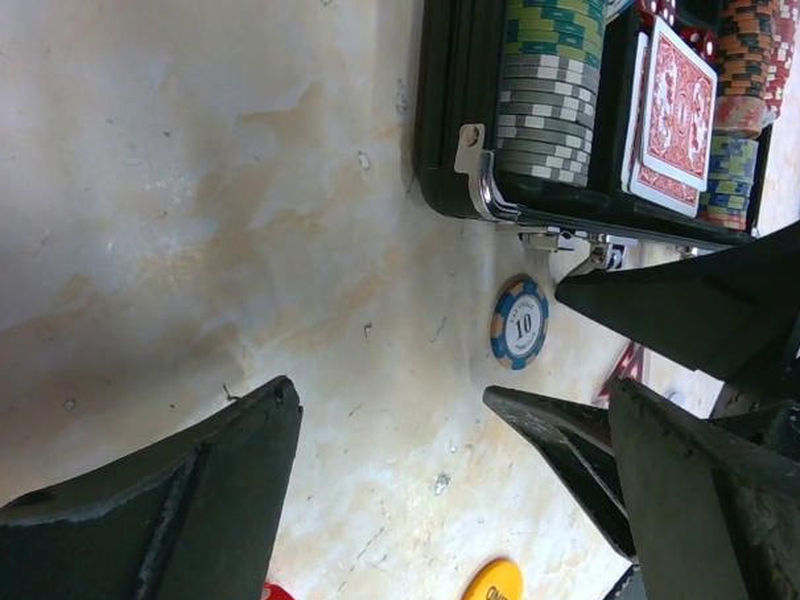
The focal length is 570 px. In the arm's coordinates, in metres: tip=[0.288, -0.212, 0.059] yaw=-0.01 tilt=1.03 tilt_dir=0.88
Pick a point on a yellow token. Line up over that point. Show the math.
Yellow token: pixel (491, 598)
Going straight down, the gripper lands at: (342, 362)
Offset right in the picture ≈ 0.087 m
Offset up in the picture ≈ -0.128 m
Picture right, in the arm's axes = (cos(yaw), sin(yaw)) = (cos(-0.01), sin(-0.01)) = (1.000, -0.010)
Picture up, in the arm's axes = (-sin(yaw), cos(yaw)) = (0.010, 1.000)
Move = offset right × picture right + offset up × picture up = 0.087 × (1.000, -0.010) + (-0.128) × (0.010, 1.000) = (0.086, -0.129) m
Goal = tip + move = (0.288, -0.212) + (0.086, -0.129) = (0.374, -0.341) m
Distance to move = √(0.086² + (-0.129)²) = 0.155 m
Already lined up (within 0.02 m)? 0.155 ≥ 0.02, so no
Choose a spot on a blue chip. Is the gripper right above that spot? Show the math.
Blue chip: pixel (519, 323)
Going straight down, the gripper lands at: (342, 362)
Offset right in the picture ≈ 0.095 m
Offset up in the picture ≈ 0.003 m
Picture right, in the arm's axes = (cos(yaw), sin(yaw)) = (cos(-0.01), sin(-0.01)) = (1.000, -0.010)
Picture up, in the arm's axes = (-sin(yaw), cos(yaw)) = (0.010, 1.000)
Move = offset right × picture right + offset up × picture up = 0.095 × (1.000, -0.010) + 0.003 × (0.010, 1.000) = (0.095, 0.002) m
Goal = tip + move = (0.288, -0.212) + (0.095, 0.002) = (0.383, -0.210) m
Distance to move = √(0.095² + 0.002²) = 0.095 m
Lined up (within 0.02 m)? 0.095 ≥ 0.02, so no
